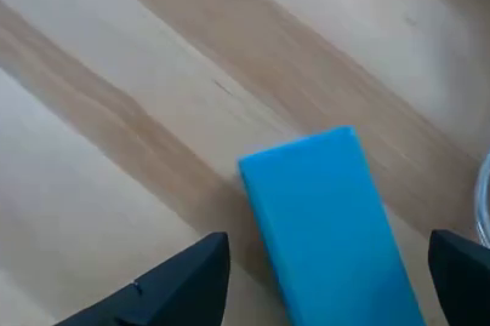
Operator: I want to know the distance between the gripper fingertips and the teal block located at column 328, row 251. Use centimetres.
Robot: 0.9
